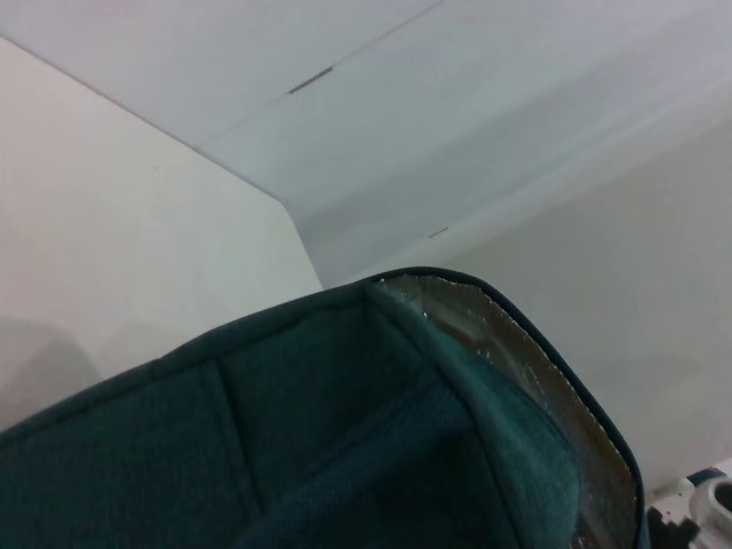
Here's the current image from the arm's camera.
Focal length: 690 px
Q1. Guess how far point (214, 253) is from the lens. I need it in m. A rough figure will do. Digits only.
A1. 0.55

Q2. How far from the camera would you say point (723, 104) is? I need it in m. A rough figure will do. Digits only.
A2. 1.21

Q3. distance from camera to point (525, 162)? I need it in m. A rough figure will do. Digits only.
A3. 1.05

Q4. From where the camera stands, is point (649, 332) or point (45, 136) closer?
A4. point (45, 136)

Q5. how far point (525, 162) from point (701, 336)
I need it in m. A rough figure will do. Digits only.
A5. 0.61

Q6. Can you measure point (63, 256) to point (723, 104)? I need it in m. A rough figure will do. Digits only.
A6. 1.19

